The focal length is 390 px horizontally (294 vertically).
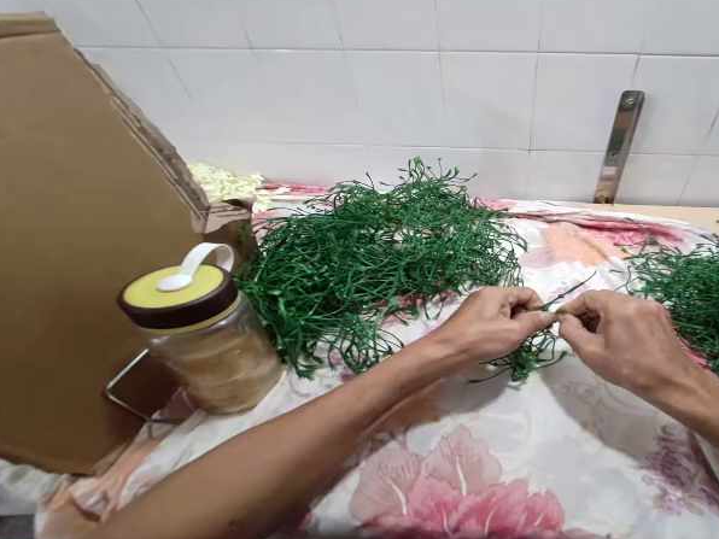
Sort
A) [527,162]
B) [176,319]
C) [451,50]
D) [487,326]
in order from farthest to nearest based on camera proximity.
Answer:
[527,162], [451,50], [176,319], [487,326]

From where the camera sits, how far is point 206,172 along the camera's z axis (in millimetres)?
860

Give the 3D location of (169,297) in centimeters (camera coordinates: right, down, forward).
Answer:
(-11.8, 2.2, 33.1)

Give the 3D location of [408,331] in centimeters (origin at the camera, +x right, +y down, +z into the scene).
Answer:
(6.1, 9.2, 46.7)

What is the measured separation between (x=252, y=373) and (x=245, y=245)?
0.21 metres

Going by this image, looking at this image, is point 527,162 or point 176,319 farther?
point 527,162

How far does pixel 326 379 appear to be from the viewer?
1.469ft

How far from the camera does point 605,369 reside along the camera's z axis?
273mm

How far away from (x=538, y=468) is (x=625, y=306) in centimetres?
18.5

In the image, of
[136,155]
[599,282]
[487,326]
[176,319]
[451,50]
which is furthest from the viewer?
[451,50]

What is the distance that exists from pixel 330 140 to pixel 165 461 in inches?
23.87

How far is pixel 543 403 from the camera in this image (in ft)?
1.15

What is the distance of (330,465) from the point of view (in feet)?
1.08

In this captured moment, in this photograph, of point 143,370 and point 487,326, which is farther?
point 143,370

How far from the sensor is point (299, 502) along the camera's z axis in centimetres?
32.3

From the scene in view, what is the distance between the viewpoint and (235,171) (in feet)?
2.91

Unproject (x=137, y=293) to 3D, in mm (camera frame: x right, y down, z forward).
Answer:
(-137, 17, 333)

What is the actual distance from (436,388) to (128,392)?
259mm

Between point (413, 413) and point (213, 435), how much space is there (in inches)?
6.74

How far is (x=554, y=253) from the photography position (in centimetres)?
51.7

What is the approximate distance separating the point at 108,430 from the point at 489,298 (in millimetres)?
341

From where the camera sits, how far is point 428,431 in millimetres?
367

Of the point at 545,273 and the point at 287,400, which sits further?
the point at 545,273
